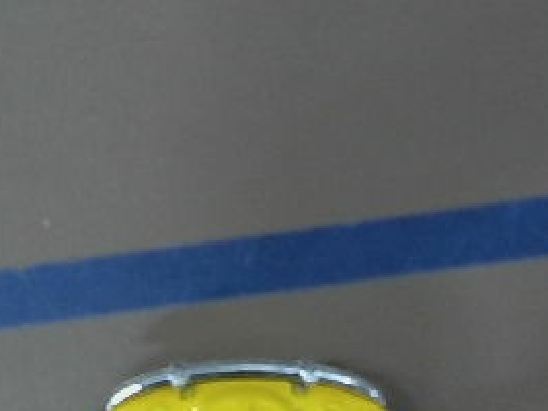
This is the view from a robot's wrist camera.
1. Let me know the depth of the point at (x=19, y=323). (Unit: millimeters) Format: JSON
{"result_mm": 154}
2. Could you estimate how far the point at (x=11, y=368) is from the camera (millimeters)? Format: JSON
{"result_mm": 156}
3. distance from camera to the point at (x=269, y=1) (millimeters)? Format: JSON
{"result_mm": 145}
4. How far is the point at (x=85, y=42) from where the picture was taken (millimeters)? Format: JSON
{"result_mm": 144}
